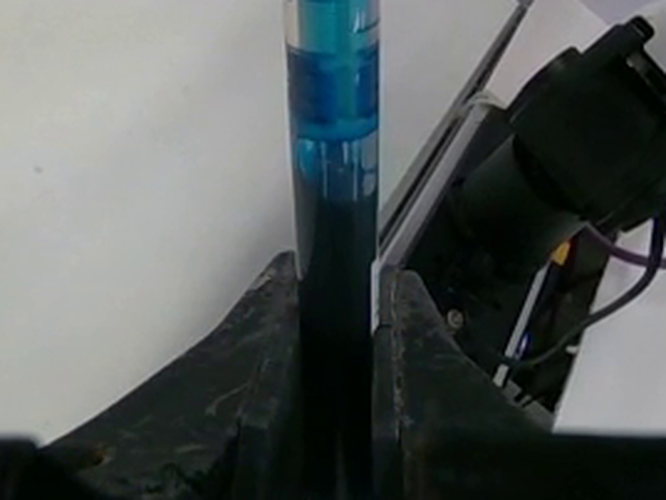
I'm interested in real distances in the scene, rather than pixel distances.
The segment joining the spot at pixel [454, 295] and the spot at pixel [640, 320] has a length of 15cm.
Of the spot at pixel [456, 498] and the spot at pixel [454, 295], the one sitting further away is the spot at pixel [454, 295].
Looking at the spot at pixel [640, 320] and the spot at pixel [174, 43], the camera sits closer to the spot at pixel [174, 43].
